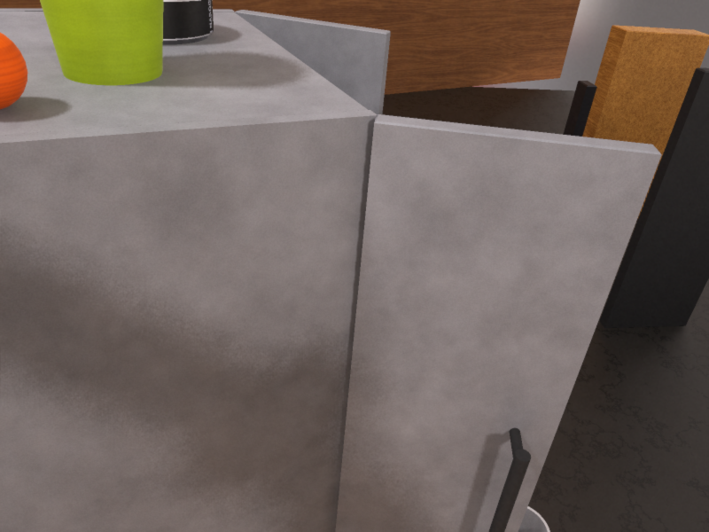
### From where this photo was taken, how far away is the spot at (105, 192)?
28.4 centimeters

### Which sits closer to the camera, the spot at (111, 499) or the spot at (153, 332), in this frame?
the spot at (153, 332)

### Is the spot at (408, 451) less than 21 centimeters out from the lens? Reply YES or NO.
NO

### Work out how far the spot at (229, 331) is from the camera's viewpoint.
36.1 centimeters

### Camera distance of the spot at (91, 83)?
33.5 centimeters

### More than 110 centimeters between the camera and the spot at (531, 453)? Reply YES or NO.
NO

